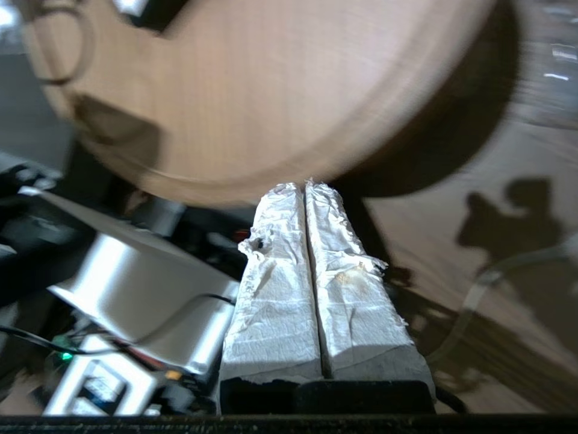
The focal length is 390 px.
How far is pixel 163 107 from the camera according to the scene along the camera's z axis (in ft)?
0.995

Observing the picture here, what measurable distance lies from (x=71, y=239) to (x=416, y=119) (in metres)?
0.271

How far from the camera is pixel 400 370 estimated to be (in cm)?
7.3

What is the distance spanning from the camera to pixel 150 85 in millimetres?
303

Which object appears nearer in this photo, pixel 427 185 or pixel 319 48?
pixel 319 48

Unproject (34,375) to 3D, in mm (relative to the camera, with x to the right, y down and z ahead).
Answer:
(-919, 569, 1332)

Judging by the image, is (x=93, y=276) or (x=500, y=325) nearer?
(x=93, y=276)

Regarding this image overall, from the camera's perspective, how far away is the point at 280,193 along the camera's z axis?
114mm

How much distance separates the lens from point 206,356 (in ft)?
1.683

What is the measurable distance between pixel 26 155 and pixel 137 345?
0.520 metres

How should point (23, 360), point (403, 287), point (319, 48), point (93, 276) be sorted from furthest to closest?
point (23, 360) > point (403, 287) > point (93, 276) > point (319, 48)

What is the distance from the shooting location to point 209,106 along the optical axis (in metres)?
0.284

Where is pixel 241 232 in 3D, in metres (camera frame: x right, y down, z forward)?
(-0.092, 0.031, 0.722)

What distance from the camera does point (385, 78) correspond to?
0.734 ft

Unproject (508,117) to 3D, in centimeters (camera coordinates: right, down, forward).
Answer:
(38.8, -17.7, 71.3)

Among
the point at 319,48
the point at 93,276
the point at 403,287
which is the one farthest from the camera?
the point at 403,287

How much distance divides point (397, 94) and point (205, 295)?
13.26 inches

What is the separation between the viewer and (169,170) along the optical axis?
0.318 meters

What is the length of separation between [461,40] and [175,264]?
0.312 meters

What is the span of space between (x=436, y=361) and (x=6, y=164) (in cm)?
98.0

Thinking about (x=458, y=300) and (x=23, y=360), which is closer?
(x=458, y=300)

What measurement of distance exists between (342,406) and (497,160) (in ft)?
2.574

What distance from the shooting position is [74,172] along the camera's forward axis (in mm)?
838
